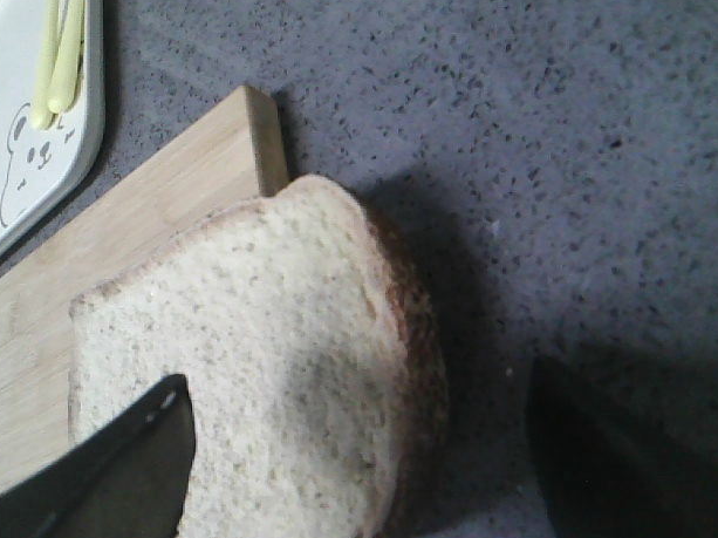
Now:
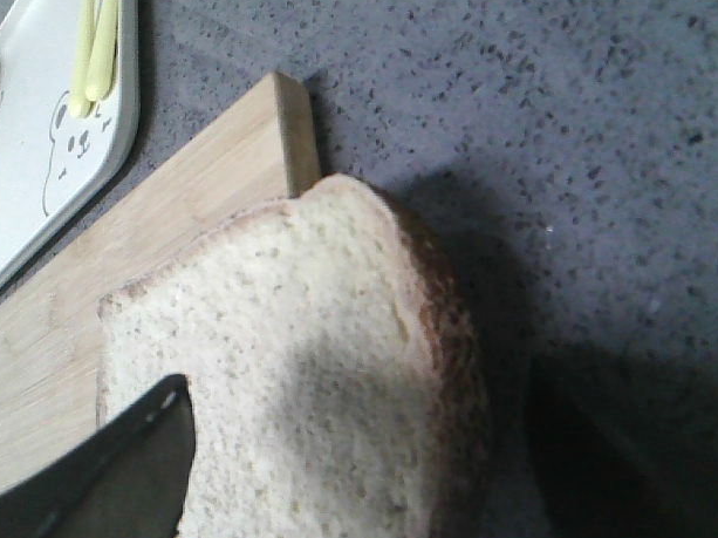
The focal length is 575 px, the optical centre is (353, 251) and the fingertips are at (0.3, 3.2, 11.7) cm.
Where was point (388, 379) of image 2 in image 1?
[358, 352]
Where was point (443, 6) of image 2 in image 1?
[401, 30]
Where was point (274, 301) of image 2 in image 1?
[250, 291]
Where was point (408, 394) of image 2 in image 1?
[377, 364]
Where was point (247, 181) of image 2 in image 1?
[219, 185]
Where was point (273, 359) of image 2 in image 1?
[250, 343]
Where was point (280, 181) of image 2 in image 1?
[252, 184]
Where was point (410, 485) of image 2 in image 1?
[379, 443]
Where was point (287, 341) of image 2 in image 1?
[263, 326]
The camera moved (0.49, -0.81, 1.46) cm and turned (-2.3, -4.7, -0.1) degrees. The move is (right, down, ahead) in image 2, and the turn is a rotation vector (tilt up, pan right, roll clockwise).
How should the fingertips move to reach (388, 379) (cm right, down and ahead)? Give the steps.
Match in image 1: (358, 352)
Lens distortion: small
Corrected for the turn = (358, 352) rotated by (2.3, 4.7, 0.1) degrees = (405, 329)
Disparity in y = 329 - 379 = -50 px
Pixels from centre = 329 - 251 = 78 px
Depth = (focal length · move down - pixels from centre · move ahead) / disparity = (575 · (-0.81) - 78 · 1.46) / (-50) = (-465.75 - 113.88) / (-50) = -579.63 / (-50) = 11.6 cm
Right of the camera = (x - centre x) · depth / focal length = (388 - 353) · 11.6 / 575 = 0.7 cm
Down from the camera = (y - centre y) · depth / focal length = (379 - 251) · 11.6 / 575 = 2.6 cm
From the fingertips = (right, down, depth) - fingertips = (0.7, 2.6, 11.6) - (0.3, 3.2, 11.7) = (0.4, -0.6, -0.1) cm
If I closed now, would that point be between the fingertips? yes
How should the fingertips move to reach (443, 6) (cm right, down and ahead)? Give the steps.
Match in image 1: (401, 30)
Lens distortion: small
Corrected for the turn = (401, 30) rotated by (2.3, 4.7, 0.1) degrees = (451, 1)
Disparity in x = 451 - 443 = 8 px, too small to triangulate
Depth by eye ≈ 17.6 cm
Right of the camera = (x - centre x) · depth / focal length = (443 - 353) · 17.6 / 575 = 2.8 cm
Down from the camera = (y - centre y) · depth / focal length = (6 - 251) · 17.6 / 575 = -7.5 cm
From the fingertips = (right, down, depth) - fingertips = (2.8, -7.5, 17.6) - (0.3, 3.2, 11.7) = (2.5, -10.7, 5.9) cm
If I closed now, would that point be between the fingertips? no
